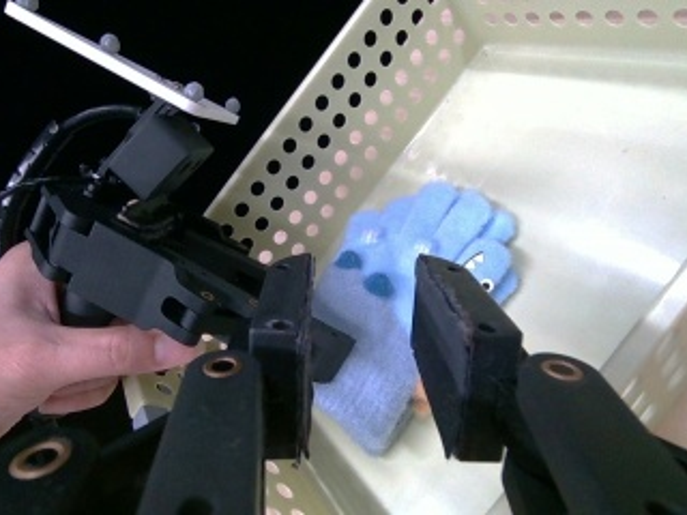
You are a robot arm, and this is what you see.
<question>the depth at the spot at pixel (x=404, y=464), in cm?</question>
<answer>approx. 21.0 centimeters</answer>
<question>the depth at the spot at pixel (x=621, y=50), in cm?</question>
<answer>approx. 23.3 centimeters</answer>
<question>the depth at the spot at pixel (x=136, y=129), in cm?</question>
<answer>approx. 17.0 centimeters</answer>
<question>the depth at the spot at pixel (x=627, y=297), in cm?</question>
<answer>approx. 18.6 centimeters</answer>
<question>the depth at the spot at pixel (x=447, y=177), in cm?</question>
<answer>approx. 27.2 centimeters</answer>
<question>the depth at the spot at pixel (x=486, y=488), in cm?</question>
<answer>approx. 18.6 centimeters</answer>
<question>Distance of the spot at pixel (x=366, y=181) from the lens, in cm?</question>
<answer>approx. 29.5 centimeters</answer>
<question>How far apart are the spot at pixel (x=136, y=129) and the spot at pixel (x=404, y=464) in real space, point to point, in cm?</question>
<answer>approx. 18.0 centimeters</answer>
